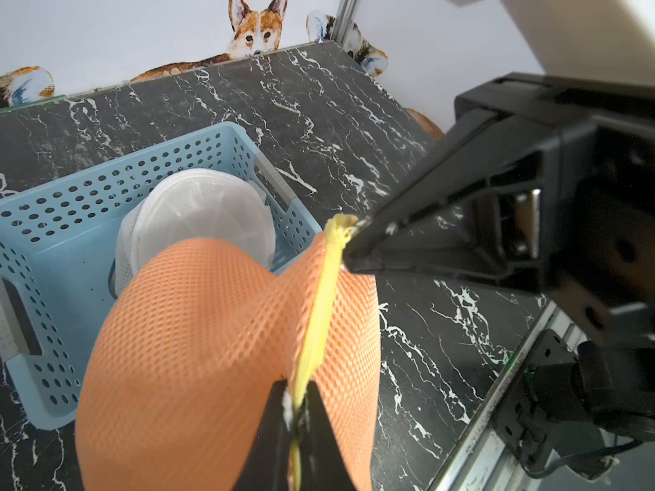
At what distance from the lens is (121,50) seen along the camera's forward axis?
1.390 ft

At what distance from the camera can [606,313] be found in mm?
108

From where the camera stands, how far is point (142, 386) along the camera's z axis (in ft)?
0.367

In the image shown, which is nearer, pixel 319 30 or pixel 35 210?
pixel 35 210

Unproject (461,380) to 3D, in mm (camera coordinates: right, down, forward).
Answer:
(182, 174, 405)

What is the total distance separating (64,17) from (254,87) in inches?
11.67

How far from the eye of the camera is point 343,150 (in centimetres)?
53.5

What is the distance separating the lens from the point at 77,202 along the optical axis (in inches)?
10.70

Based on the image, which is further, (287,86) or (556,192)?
(287,86)

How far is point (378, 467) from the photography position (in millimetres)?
322

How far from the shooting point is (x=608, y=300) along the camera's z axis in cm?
10.8

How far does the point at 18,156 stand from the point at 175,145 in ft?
0.771

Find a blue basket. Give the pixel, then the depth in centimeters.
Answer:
(39, 239), 27.2 centimeters

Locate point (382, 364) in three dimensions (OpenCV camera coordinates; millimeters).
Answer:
(70, 147, 376)

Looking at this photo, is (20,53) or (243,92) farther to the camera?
(243,92)

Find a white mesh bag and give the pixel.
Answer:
(200, 212)

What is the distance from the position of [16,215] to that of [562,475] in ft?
2.299

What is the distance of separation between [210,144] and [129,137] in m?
0.159

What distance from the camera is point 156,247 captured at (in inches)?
10.59
